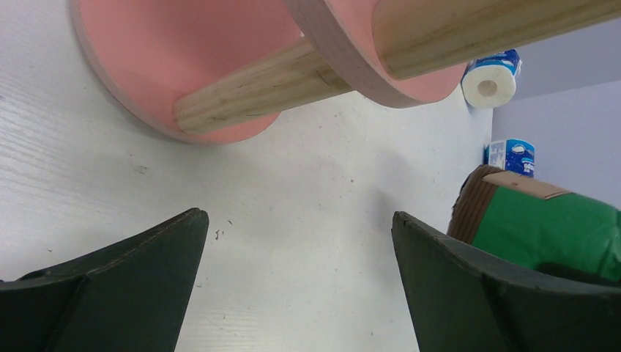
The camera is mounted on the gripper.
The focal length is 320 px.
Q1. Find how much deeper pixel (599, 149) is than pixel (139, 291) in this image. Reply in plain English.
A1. It's 66.0 centimetres farther away.

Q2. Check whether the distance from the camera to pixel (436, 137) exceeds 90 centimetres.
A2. No.

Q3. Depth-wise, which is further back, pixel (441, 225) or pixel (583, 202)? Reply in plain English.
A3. The farther one is pixel (441, 225).

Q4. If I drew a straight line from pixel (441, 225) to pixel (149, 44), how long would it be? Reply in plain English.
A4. About 57.2 centimetres, straight-line.

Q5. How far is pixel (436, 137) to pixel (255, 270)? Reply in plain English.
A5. About 46.5 centimetres.

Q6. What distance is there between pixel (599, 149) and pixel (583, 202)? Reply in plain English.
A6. Somewhere around 66.3 centimetres.

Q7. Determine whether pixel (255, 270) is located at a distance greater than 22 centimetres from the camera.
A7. Yes.

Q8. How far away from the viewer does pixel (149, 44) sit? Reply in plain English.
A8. The camera is 21.4 centimetres from pixel (149, 44).

